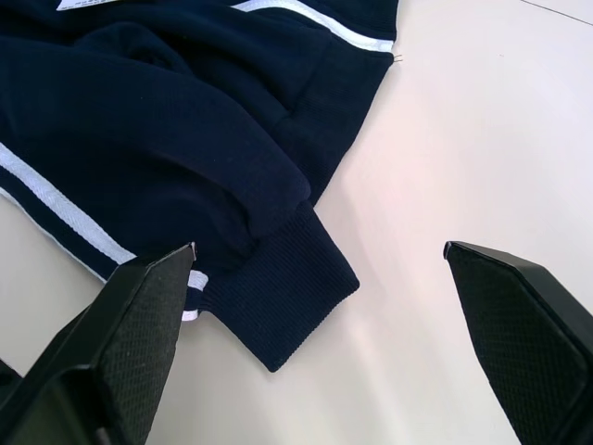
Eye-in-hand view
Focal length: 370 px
Along the camera's viewing axis, the ribbed cuff at (287, 297) is 15 cm out.
Along the camera's viewing axis, the spot at (527, 319) is 7 cm out.
Along the camera's viewing axis, the spot at (542, 291) is 7 cm out.
Along the camera's viewing axis, the spot at (328, 74) is 20 cm out.
Along the camera's viewing axis, the spot at (148, 91) is 15 cm out.
Along the camera's viewing axis, the spot at (172, 227) is 14 cm out.
In terms of distance to the camera, between the spot at (176, 257) and the spot at (359, 430) the larger belongs to the spot at (359, 430).
